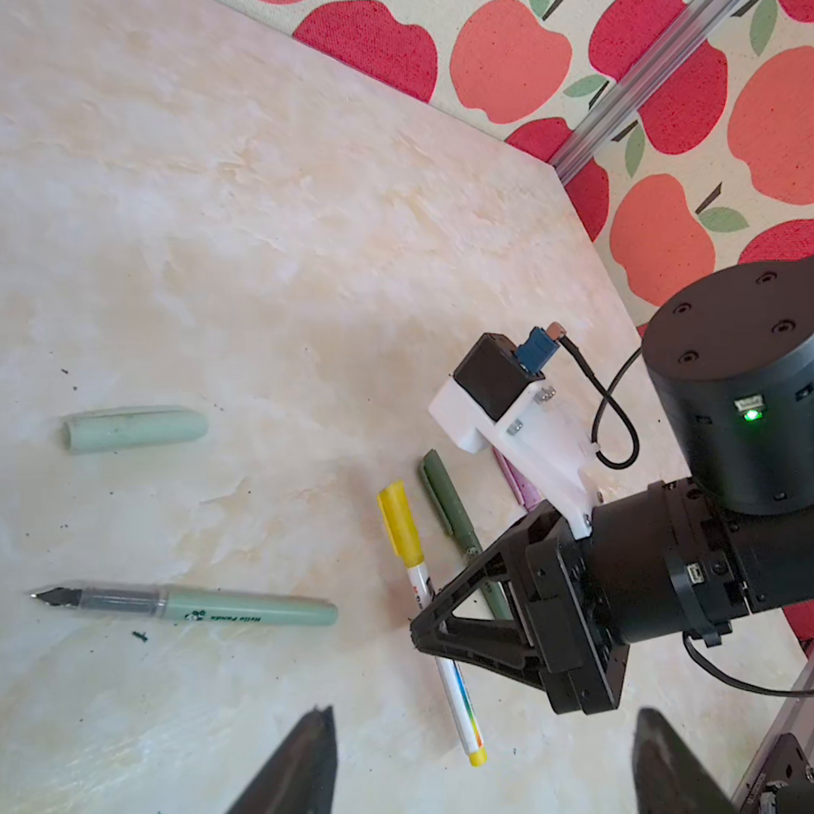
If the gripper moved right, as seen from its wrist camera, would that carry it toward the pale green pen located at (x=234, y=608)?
no
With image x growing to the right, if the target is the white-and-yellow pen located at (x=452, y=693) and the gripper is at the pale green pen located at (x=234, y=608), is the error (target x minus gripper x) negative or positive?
positive
